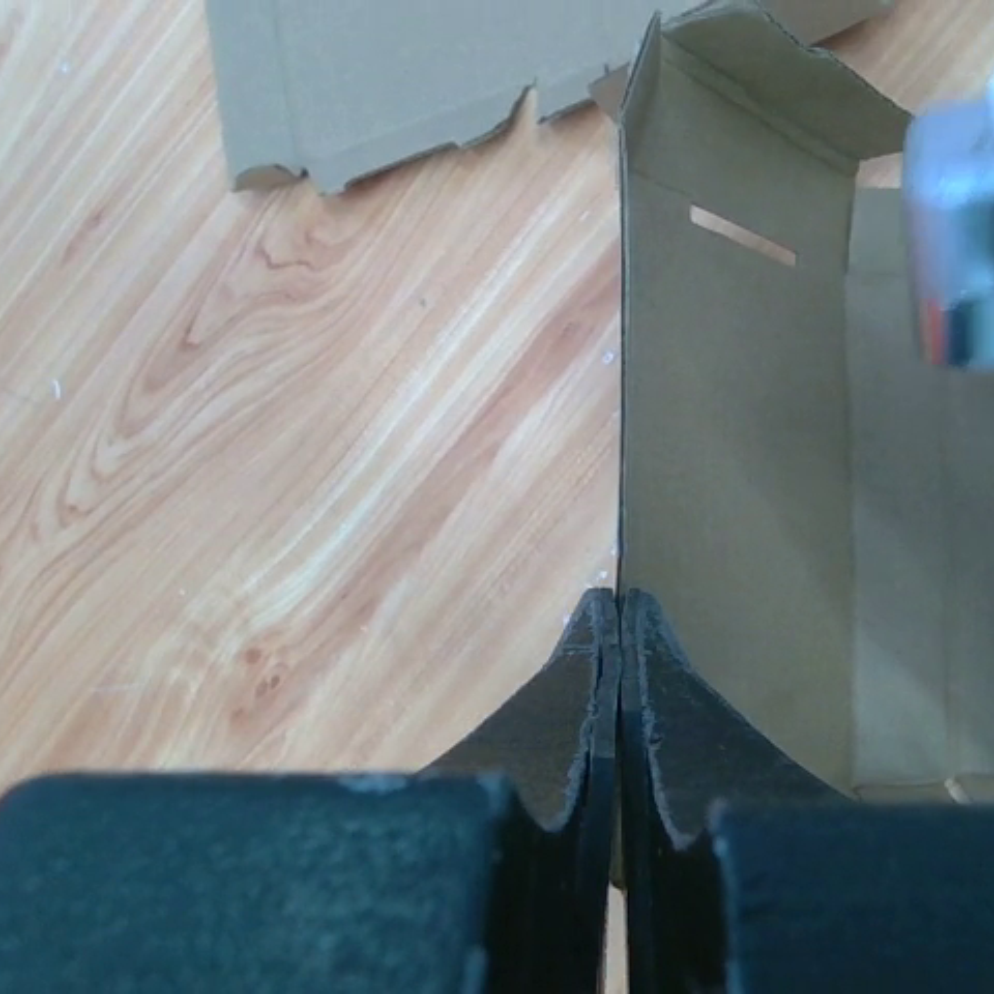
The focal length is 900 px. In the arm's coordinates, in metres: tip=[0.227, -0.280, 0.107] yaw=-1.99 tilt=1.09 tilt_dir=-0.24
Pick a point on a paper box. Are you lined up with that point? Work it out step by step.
Paper box: pixel (889, 539)
Where the gripper would land if lowered vertically: (732, 630)
Error right in the picture ≈ 0.042 m
Error up in the picture ≈ 0.022 m
Picture right, in the arm's axes = (cos(yaw), sin(yaw)) = (cos(-1.99), sin(-1.99)) = (-0.407, -0.913)
Picture up, in the arm's axes = (-sin(yaw), cos(yaw)) = (0.913, -0.407)
Move = error right * picture right + error up * picture up = 0.042 * (-0.407, -0.913) + 0.022 * (0.913, -0.407) = (0.003, -0.047) m
New position = tip + move = (0.227, -0.280) + (0.003, -0.047) = (0.230, -0.327) m
Length of the move = sqrt(0.003^2 + (-0.047)^2) = 0.047 m
Lined up (within 0.02 m)? 0.047 >= 0.02, so no
